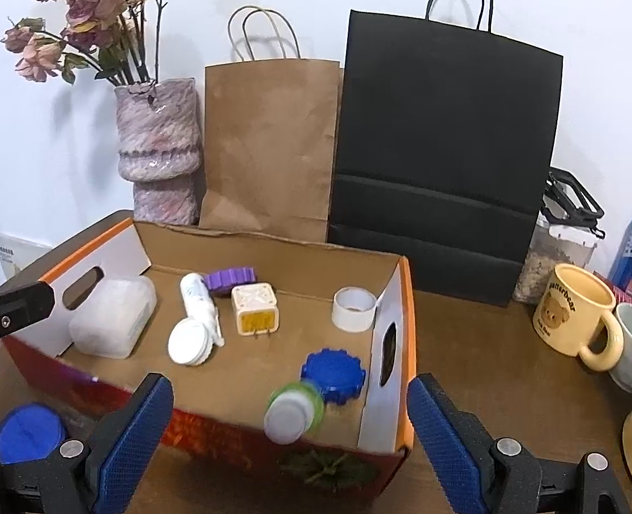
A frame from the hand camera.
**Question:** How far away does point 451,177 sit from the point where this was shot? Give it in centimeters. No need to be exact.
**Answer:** About 37 centimeters.

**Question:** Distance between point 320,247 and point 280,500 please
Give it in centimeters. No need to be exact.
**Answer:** About 24 centimeters.

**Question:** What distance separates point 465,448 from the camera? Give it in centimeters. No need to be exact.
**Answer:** About 7 centimeters.

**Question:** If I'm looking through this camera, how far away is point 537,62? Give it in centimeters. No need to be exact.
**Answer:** About 28 centimeters.

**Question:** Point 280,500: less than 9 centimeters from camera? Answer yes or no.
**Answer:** No.

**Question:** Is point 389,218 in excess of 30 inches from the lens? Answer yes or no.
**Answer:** No.

